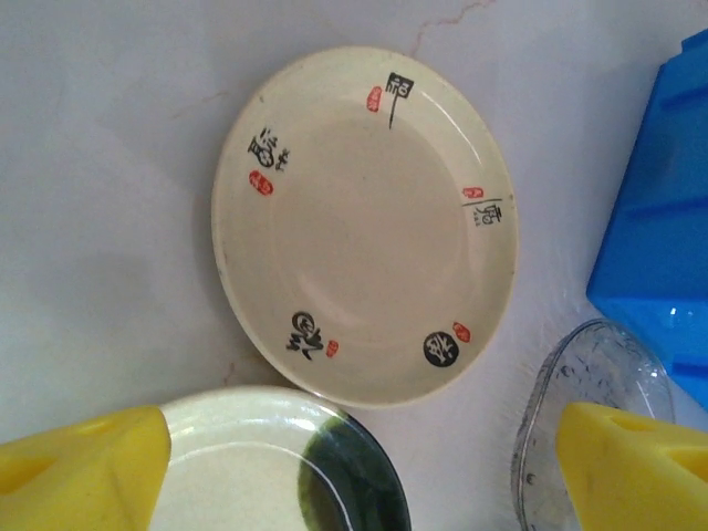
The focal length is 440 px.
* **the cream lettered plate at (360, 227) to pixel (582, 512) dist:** 5.2 inches.
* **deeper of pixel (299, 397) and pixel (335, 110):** Pixel (335, 110).
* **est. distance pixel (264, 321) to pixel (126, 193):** 2.6 inches.
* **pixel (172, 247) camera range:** 6.1 inches.
